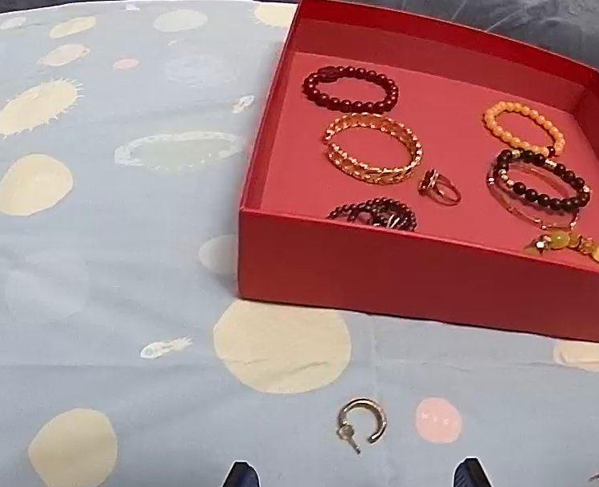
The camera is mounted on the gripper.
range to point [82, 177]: 24.8 centimetres
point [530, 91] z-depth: 36.0 centimetres
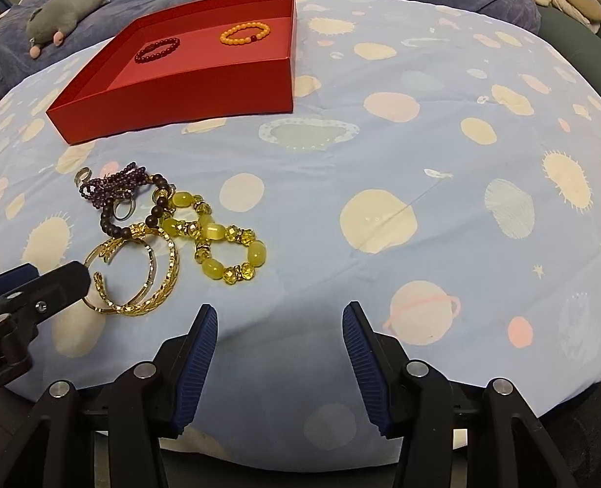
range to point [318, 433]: 12.3 centimetres
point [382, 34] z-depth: 30.0 centimetres
